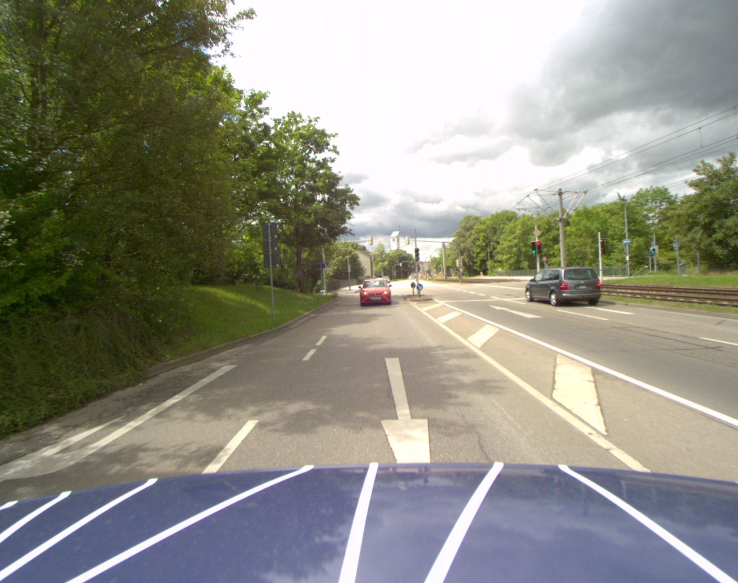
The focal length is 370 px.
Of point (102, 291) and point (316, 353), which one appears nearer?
point (102, 291)

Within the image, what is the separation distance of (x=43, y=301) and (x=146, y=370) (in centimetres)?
200

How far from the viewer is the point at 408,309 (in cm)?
1805

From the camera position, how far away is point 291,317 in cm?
1480

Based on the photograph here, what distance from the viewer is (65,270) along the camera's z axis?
19.0 feet

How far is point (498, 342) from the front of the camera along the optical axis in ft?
28.6

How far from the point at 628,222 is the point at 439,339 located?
151ft

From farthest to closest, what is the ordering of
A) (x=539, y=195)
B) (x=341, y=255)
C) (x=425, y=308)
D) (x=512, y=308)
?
(x=341, y=255) → (x=539, y=195) → (x=425, y=308) → (x=512, y=308)

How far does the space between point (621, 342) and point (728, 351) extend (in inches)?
67.9

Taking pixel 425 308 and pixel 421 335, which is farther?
pixel 425 308

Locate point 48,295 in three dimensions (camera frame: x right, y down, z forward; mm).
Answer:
(-4784, 65, 5602)

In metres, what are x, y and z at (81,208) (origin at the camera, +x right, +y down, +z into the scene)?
(-5.12, -1.49, 6.62)

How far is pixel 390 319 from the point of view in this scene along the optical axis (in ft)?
47.2

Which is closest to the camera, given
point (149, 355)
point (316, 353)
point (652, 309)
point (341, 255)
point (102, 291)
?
point (102, 291)

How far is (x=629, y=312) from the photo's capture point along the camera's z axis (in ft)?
43.3

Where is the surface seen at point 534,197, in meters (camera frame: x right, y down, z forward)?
(12.86, -7.32, 28.12)

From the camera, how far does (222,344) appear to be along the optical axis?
9.21m

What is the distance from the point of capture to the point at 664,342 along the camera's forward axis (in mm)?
7770

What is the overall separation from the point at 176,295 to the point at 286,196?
13.7 m

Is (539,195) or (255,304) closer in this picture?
(255,304)

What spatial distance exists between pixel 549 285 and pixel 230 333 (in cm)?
1283

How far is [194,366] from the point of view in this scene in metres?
7.64

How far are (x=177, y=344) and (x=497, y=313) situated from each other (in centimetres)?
1113
